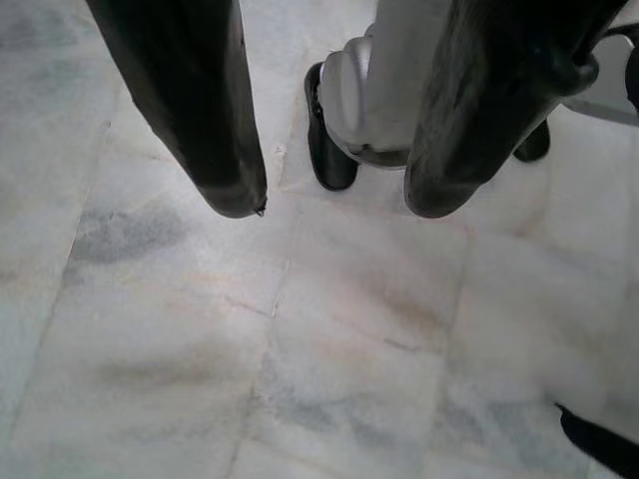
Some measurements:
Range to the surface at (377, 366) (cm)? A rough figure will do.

61 cm

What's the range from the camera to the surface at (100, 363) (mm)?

582 mm

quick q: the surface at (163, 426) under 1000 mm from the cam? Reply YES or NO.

YES

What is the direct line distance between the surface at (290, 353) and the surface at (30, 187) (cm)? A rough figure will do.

45 cm

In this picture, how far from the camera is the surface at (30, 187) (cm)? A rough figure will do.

59 cm

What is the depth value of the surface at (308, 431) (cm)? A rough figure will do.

60 cm

